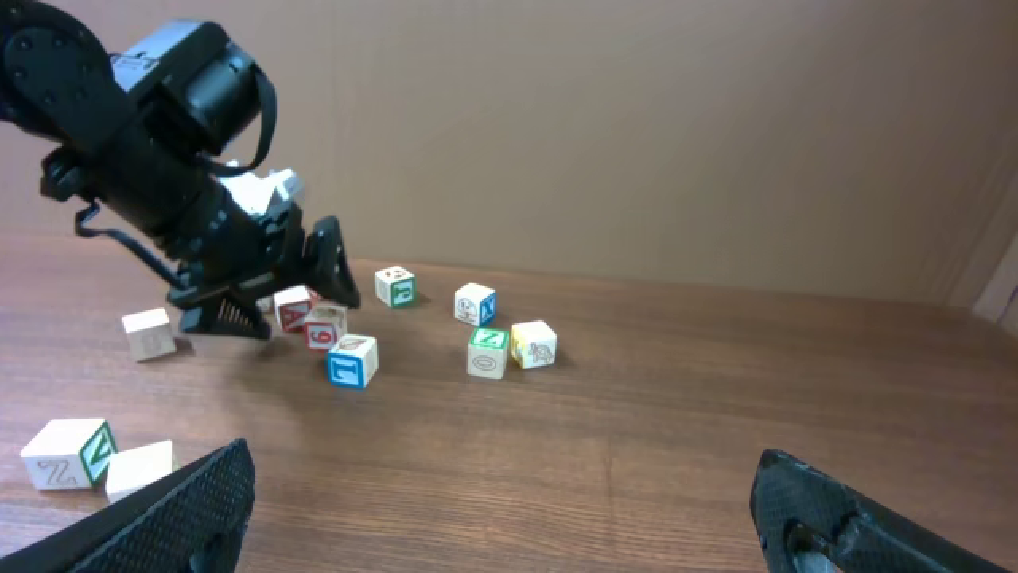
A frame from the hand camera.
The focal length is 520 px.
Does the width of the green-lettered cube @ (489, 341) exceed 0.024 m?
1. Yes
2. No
1
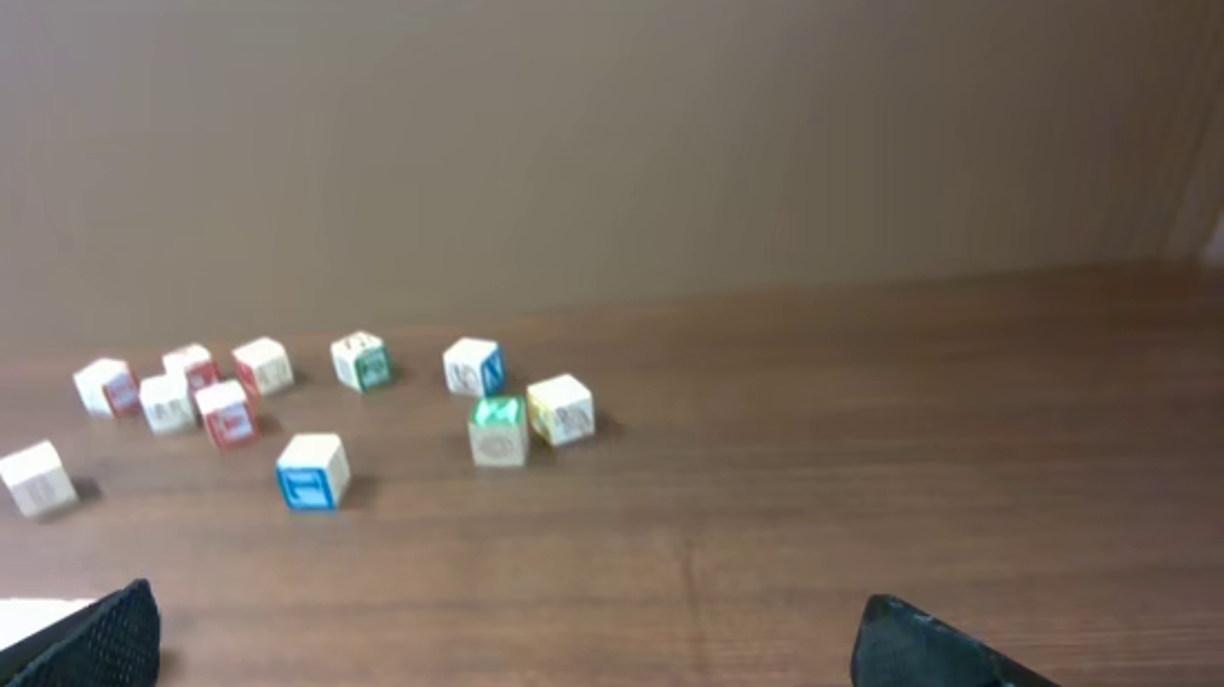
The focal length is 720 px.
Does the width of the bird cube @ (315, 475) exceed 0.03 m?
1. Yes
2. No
1
